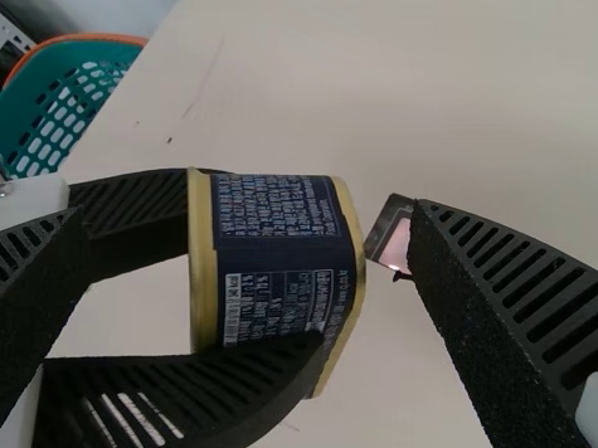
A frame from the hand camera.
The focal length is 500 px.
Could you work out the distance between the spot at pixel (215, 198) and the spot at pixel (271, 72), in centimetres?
Approximately 34.7 centimetres

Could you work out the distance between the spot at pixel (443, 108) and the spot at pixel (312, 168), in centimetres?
Approximately 10.7 centimetres

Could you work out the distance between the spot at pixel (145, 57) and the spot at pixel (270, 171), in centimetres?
Approximately 25.3 centimetres

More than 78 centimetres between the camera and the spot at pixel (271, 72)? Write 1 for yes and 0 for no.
0

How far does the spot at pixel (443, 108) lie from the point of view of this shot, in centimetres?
Approximately 36.8 centimetres

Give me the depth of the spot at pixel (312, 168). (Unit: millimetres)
Approximately 395 millimetres

